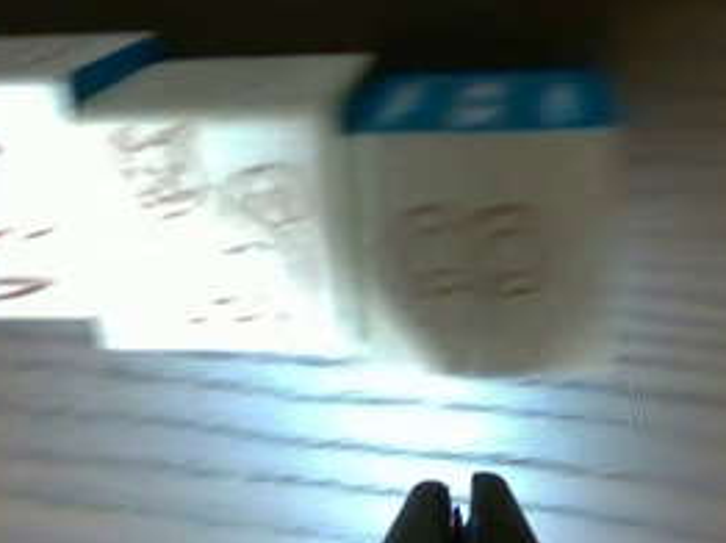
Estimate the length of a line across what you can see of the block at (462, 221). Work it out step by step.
True size ~ 2.8 cm
Endpoints: (361, 221), (611, 221)
Size in the image = 611 - 361 = 250 px
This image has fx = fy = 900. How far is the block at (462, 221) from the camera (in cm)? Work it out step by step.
Depth = focal length * true size / size in the image = 900 * 2.8 / 250 = 10.1 cm
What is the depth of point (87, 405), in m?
0.147
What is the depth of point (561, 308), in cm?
10.3
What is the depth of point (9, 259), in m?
0.104
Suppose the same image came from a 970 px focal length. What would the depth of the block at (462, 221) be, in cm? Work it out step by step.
Depth = focal length * true size / size in the image = 970 * 2.8 / 250 = 10.9 cm
